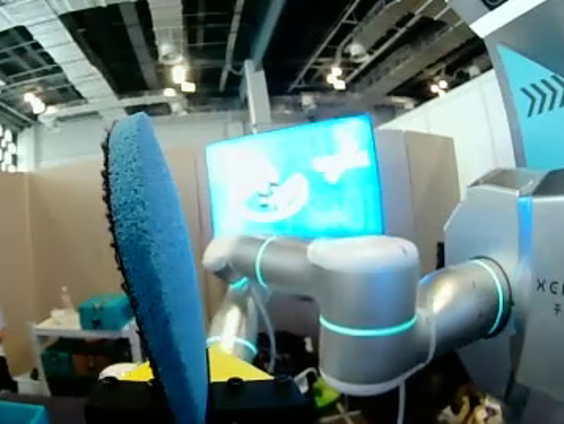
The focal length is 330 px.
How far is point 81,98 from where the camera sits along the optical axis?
19.599 ft

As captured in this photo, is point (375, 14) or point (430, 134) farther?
point (375, 14)

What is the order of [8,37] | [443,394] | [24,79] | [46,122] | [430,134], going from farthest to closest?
[46,122], [24,79], [8,37], [430,134], [443,394]

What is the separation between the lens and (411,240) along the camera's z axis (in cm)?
245.6

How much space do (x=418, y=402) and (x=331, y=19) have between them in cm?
589.9

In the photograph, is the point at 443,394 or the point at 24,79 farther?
the point at 24,79

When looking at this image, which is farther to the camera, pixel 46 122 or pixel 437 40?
pixel 46 122

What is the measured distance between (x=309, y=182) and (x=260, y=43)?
184.02 inches

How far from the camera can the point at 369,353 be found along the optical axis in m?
0.346

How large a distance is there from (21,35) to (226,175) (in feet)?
16.292

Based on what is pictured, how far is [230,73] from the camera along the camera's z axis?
22.442 ft

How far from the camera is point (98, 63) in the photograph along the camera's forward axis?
490.1cm

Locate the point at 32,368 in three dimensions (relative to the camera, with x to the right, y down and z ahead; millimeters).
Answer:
(-2041, 1376, 2021)

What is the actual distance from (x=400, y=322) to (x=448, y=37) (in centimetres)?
650.3

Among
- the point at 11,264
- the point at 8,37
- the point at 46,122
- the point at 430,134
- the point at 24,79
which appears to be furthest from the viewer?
the point at 46,122

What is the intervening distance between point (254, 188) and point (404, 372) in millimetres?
1680

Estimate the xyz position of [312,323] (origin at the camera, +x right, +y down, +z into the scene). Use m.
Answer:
(0.240, 0.772, 2.249)

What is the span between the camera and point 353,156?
1.731 metres

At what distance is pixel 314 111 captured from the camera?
760.7cm

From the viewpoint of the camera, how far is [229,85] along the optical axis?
24.063 ft

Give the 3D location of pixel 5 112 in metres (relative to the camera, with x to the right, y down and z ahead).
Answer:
(-5.928, -2.320, 5.244)

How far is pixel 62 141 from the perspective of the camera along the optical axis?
622.9 cm

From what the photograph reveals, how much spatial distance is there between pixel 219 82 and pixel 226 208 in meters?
5.835
